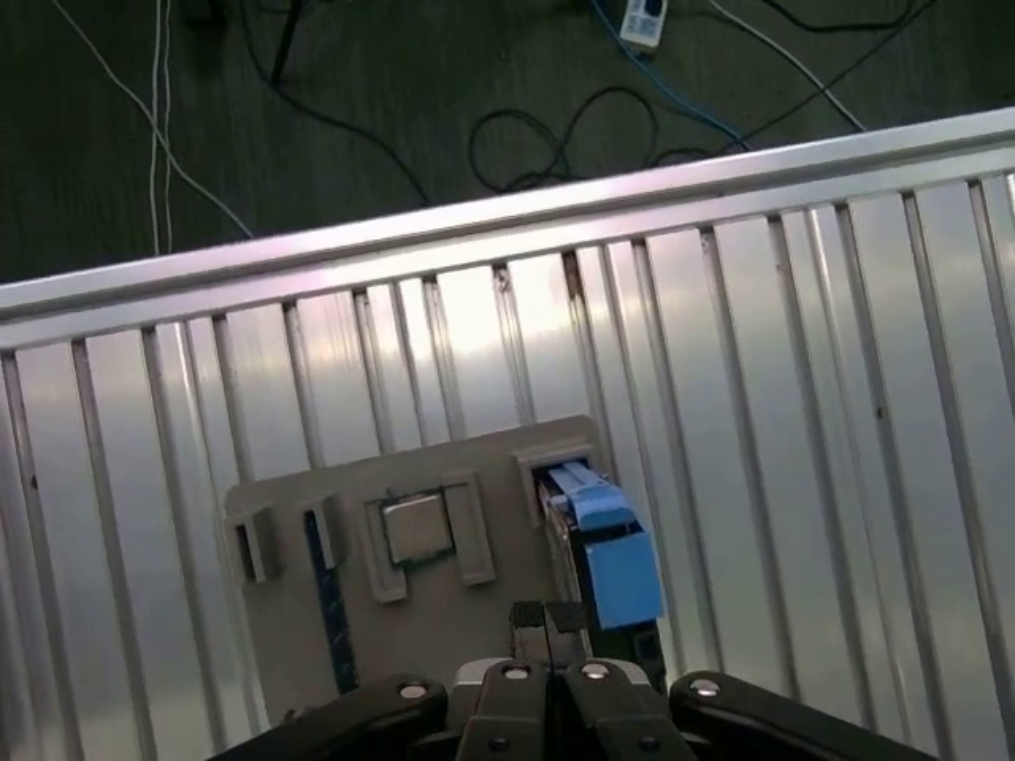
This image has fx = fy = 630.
Q: Hey, how wide's the square chip?
A: 0.033 m
